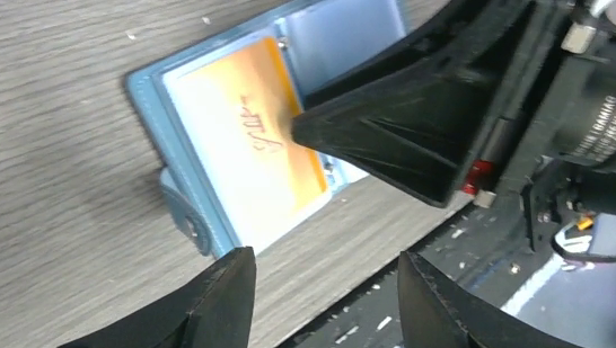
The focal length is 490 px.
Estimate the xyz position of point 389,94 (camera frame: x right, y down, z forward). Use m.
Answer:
(0.034, -0.033, 0.200)

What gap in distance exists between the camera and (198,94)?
0.697 ft

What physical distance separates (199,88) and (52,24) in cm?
5.8

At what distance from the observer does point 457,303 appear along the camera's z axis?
0.09m

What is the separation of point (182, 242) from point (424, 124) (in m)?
0.12

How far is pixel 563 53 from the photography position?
16.6 centimetres

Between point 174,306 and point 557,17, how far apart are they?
0.483 ft

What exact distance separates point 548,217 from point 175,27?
0.37 m

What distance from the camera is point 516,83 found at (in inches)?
6.82

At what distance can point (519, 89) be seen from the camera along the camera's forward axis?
0.17 m

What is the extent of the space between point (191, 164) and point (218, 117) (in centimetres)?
2.4

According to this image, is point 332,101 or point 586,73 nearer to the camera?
point 586,73

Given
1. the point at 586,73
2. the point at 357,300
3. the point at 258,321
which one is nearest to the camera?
the point at 586,73

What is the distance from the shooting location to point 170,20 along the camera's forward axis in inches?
8.32

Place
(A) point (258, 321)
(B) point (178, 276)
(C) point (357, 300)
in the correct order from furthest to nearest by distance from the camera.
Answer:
(C) point (357, 300) → (A) point (258, 321) → (B) point (178, 276)

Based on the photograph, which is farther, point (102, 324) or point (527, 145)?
point (102, 324)

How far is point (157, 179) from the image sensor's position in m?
0.22

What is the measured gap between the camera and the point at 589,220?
50.9 cm

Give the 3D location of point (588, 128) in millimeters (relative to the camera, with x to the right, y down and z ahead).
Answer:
(110, -18, 186)

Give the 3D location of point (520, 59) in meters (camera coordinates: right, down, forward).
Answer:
(0.074, -0.040, 0.168)

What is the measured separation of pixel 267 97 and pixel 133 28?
0.209 ft

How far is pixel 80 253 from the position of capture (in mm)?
200
